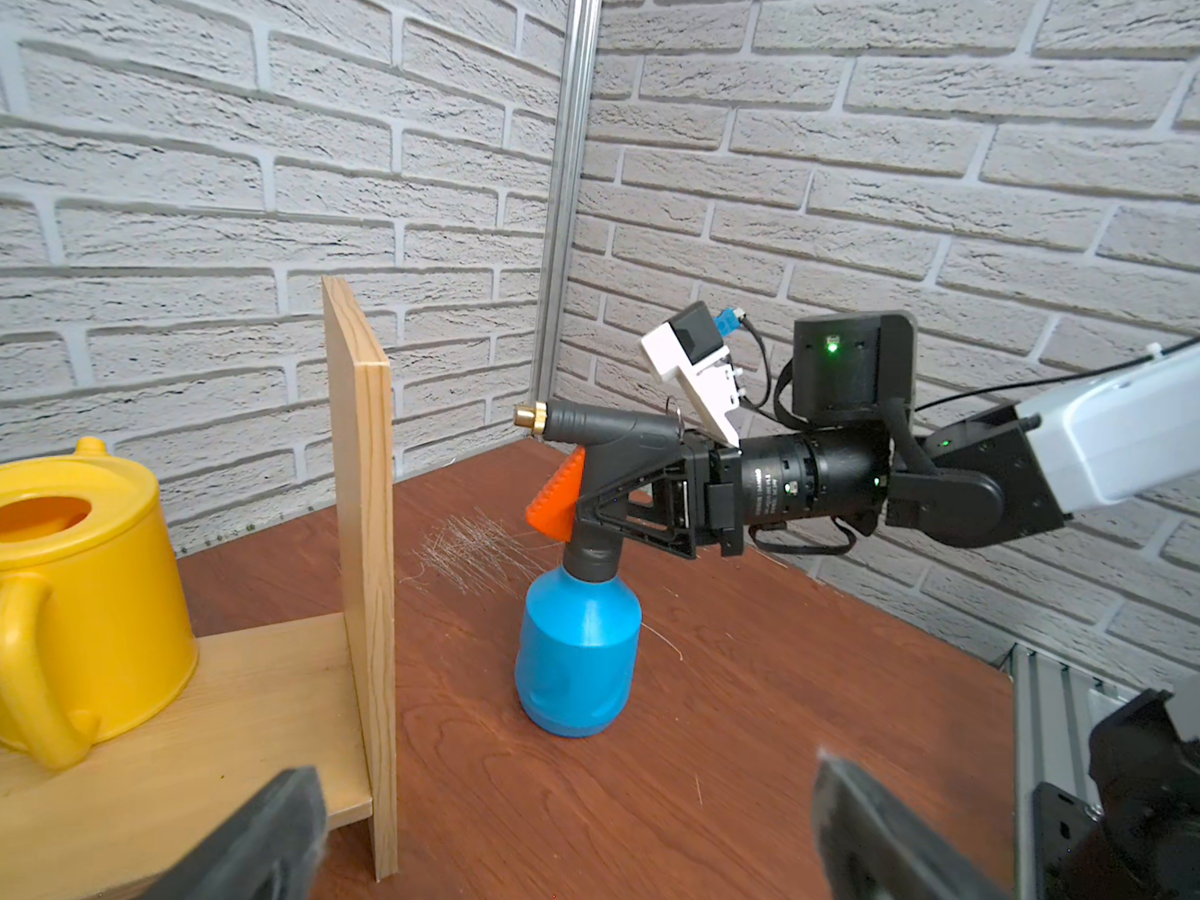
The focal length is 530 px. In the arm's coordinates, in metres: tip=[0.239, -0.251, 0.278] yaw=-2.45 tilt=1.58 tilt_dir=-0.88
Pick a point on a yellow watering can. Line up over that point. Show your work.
Yellow watering can: pixel (38, 545)
Where the gripper would land: below the image
Error right in the image ≈ -0.227 m
Error up in the image ≈ 0.135 m
Image right, in the arm's axes = (cos(yaw), sin(yaw)) = (cos(-2.45), sin(-2.45)) = (-0.770, -0.638)
Image up, in the arm's axes = (-sin(yaw), cos(yaw)) = (0.638, -0.770)
Move = error right * image right + error up * image up = -0.227 * (-0.770, -0.638) + 0.135 * (0.638, -0.770) = (0.261, 0.041) m
Target = tip + move = (0.239, -0.251) + (0.261, 0.041) = (0.500, -0.210) m
Distance to move = sqrt(0.261^2 + 0.041^2) = 0.264 m
Lined up already (within 0.02 m)? 0.264 >= 0.02, so no
